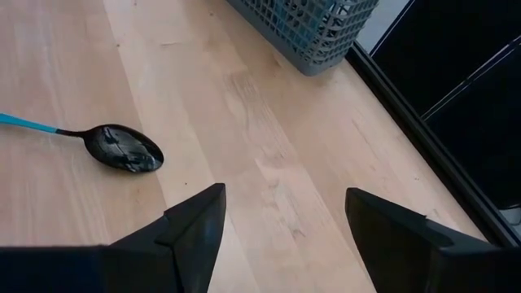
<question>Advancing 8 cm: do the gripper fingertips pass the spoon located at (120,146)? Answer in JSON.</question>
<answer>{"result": false}</answer>
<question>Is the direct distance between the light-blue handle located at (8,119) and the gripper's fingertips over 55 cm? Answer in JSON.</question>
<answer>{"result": false}</answer>
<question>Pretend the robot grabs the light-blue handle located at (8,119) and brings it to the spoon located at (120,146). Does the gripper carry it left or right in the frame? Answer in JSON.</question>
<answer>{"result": "right"}</answer>
